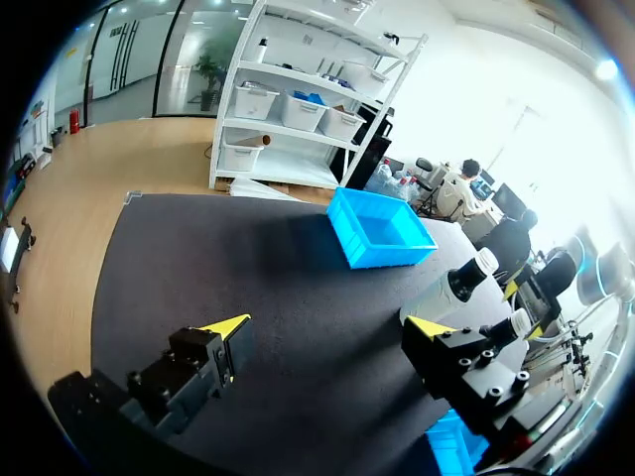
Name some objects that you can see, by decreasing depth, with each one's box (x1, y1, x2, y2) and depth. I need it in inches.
- black office chair: [415, 158, 434, 192]; 82.9 in
- clear bottle: [364, 159, 392, 193]; 79.2 in
- white metal shelf: [217, 148, 338, 189]; 63.6 in
- white storage bin: [319, 108, 366, 142]; 52.3 in
- white storage bin: [218, 140, 264, 172]; 50.8 in
- cardboard tube: [234, 135, 271, 147]; 50.4 in
- white storage bin: [282, 93, 328, 132]; 47.2 in
- white metal shelf: [223, 106, 359, 152]; 46.9 in
- white storage bin: [340, 61, 389, 98]; 44.8 in
- white metal shelf: [238, 60, 382, 109]; 42.0 in
- white storage bin: [235, 86, 280, 120]; 41.4 in
- blue plastic bin: [327, 187, 438, 269]; 20.0 in
- white bottle: [400, 248, 499, 325]; 10.7 in

